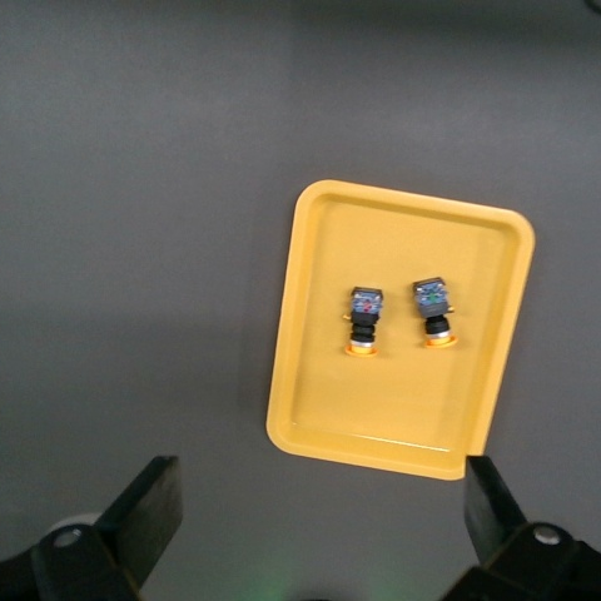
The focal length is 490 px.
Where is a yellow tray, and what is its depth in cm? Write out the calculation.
Pixel: (407, 410)
Edge pixels: (374, 467), (420, 196)
Size in the image = sqrt((420 - 374)^2 + (467 - 196)^2) = 275 px
Physical size ≈ 33.4 cm
Distance from the camera = focal length * physical size / size in the image = 490 * 33.4 / 275 = 59.5 cm
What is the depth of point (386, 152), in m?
0.544
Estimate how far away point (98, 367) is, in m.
0.620
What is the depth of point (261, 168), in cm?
55.5
